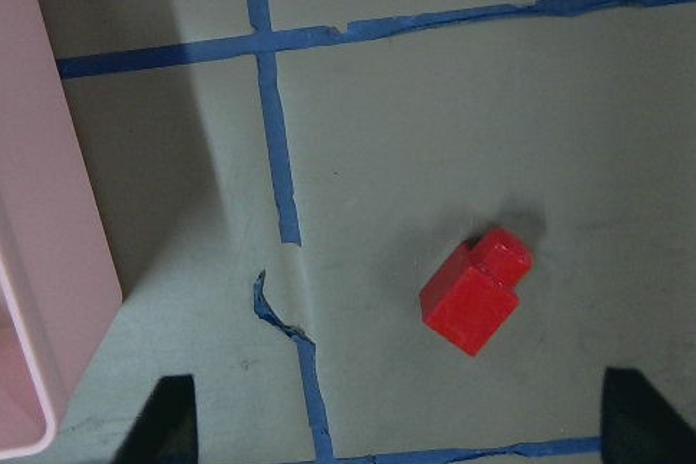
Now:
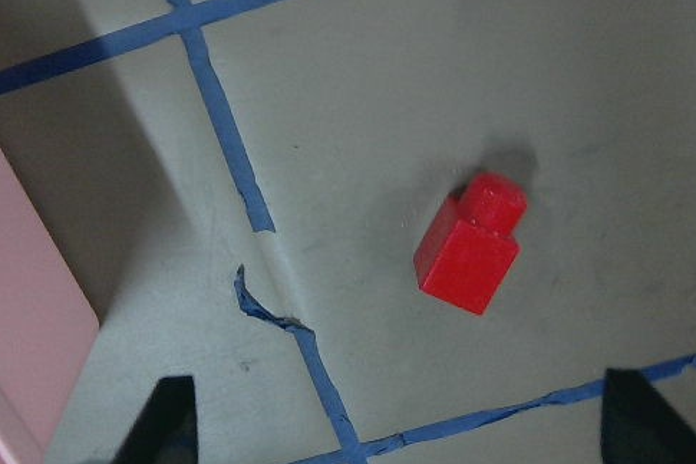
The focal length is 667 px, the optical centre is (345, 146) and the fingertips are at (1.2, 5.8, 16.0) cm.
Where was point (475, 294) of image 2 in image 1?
[471, 336]
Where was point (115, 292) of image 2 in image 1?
[144, 273]
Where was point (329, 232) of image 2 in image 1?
[349, 255]
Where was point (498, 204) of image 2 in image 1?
[507, 258]
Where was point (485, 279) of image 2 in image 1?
[484, 324]
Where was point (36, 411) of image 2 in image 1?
[68, 364]
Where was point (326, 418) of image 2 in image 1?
[308, 428]
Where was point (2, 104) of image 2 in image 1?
[84, 85]
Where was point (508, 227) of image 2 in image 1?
[512, 281]
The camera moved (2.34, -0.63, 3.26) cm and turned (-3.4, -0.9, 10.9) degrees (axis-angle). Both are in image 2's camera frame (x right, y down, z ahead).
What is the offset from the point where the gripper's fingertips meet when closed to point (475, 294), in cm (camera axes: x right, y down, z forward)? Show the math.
In image 1: (471, 336)
Lens distortion: small
Corrected for the turn = (471, 336) rotated by (3.4, 0.9, -10.9) degrees = (510, 267)
Parallax in x = 510 - 475 = 35 px
Pixels from centre = 510 - 345 = 165 px
Depth = (focal length * move right - pixels from centre * move ahead) / parallax = (667 * 2.34 - 165 * 3.26) / 35 = (1560.78 - 537.9) / 35 = 1022.88 / 35 = 29.2 cm
Right of the camera = (x - centre x) * depth / focal length = (475 - 345) * 29.2 / 667 = 5.7 cm
Down from the camera = (y - centre y) * depth / focal length = (294 - 146) * 29.2 / 667 = 6.5 cm
Offset = (right, down, depth) - fingertips = (5.7, 6.5, 29.2) - (1.2, 5.8, 16.0) = (4.5, 0.7, 13.2) cm
Is that point where the fingertips would close? no
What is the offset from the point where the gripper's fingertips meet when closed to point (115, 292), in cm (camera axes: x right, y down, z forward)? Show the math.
In image 1: (144, 273)
Lens distortion: small
Corrected for the turn = (144, 273) rotated by (3.4, 0.9, -10.9) degrees = (181, 266)
Parallax in x = 181 - 115 = 66 px
Pixels from centre = 181 - 345 = -164 px
Depth = (focal length * move right - pixels from centre * move ahead) / parallax = (667 * 2.34 - (-164) * 3.26) / 66 = (1560.78 - (-534.64)) / 66 = 2095.42 / 66 = 31.7 cm
Right of the camera = (x - centre x) * depth / focal length = (115 - 345) * 31.7 / 667 = -10.9 cm
Down from the camera = (y - centre y) * depth / focal length = (292 - 146) * 31.7 / 667 = 6.9 cm
Offset = (right, down, depth) - fingertips = (-10.9, 6.9, 31.7) - (1.2, 5.8, 16.0) = (-12.1, 1.1, 15.7) cm
Is that point where the fingertips would close? no
